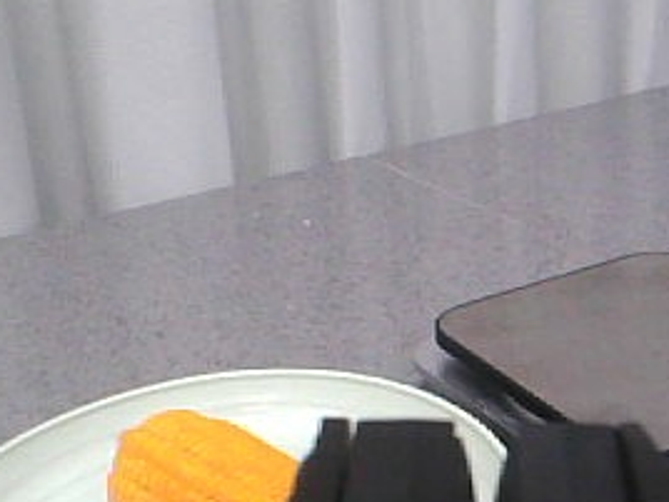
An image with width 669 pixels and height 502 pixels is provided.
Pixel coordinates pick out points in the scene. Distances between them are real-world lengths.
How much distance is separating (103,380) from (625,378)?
24.1cm

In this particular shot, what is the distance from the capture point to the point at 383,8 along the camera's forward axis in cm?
85.1

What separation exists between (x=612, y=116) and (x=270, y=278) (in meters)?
0.373

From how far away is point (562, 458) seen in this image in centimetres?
10.8

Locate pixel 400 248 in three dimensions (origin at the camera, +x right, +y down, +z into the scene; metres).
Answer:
(0.038, -0.001, 0.700)

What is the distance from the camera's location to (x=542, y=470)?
10.6 cm

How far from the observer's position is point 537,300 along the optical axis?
53.9 centimetres

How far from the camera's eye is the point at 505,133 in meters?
0.903

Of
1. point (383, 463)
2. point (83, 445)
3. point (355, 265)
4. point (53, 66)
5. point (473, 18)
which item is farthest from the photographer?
point (473, 18)

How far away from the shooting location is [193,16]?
0.776m

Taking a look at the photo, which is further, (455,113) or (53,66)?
(455,113)

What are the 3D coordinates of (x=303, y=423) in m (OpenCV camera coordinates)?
(-0.012, 0.068, 0.493)

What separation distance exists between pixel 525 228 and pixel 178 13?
25.3cm

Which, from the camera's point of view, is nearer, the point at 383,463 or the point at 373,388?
the point at 383,463

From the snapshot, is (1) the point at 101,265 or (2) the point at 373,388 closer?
(2) the point at 373,388

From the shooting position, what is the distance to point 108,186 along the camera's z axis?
799 millimetres

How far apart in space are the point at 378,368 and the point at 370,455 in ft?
1.503

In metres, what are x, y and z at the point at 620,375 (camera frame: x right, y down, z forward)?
(0.111, 0.049, 0.468)

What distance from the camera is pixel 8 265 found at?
0.722m

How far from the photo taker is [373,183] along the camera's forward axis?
32.12 inches

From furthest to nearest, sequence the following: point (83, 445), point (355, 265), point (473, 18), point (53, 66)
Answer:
point (473, 18), point (53, 66), point (355, 265), point (83, 445)

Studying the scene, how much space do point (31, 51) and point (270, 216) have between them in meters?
0.171

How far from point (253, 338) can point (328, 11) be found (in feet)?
0.983
